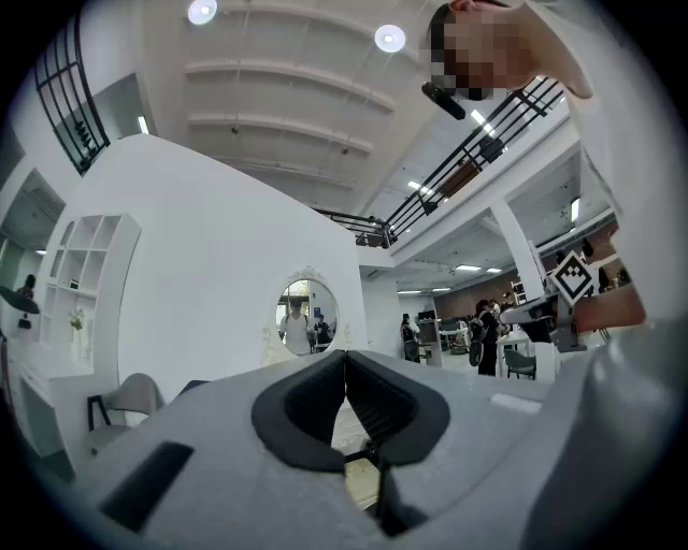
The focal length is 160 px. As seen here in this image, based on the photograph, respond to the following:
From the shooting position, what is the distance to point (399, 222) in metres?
4.19

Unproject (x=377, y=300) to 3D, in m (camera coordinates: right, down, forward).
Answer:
(0.998, 0.840, 4.698)

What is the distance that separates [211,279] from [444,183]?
12.905 ft

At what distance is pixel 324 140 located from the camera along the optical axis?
406.7 cm

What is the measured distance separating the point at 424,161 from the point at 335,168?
296.5 cm

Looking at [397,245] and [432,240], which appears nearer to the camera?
[432,240]

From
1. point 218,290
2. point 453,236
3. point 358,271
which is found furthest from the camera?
point 453,236

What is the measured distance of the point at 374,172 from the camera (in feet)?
15.76

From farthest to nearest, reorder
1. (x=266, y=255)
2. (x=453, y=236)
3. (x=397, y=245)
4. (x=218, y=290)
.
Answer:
(x=397, y=245)
(x=453, y=236)
(x=266, y=255)
(x=218, y=290)

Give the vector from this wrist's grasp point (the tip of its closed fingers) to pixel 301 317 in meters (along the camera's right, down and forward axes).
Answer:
(-0.319, 0.279, 1.027)

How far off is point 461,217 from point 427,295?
15.742 feet

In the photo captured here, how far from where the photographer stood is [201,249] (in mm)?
976

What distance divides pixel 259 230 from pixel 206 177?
2.845 ft

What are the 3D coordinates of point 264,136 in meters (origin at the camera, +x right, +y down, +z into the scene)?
(-2.291, -3.921, 3.595)

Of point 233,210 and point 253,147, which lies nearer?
point 233,210

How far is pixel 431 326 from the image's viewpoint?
4.09m

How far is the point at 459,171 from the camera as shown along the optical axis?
2.34 meters

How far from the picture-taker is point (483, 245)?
138.80 inches

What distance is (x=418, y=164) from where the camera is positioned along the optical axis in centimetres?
446.3

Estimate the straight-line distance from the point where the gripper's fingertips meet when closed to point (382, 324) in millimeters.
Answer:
4715

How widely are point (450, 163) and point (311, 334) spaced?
417.8cm

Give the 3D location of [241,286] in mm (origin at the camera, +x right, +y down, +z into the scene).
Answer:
(-717, 100, 1017)

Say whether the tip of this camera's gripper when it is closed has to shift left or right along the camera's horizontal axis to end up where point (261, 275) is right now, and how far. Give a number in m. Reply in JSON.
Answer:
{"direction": "left", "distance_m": 0.605}

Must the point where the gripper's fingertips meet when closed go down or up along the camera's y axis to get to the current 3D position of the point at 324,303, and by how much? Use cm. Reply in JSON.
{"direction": "down", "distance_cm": 19.0}

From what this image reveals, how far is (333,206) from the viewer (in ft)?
21.79

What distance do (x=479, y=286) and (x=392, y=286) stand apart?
3.79 meters
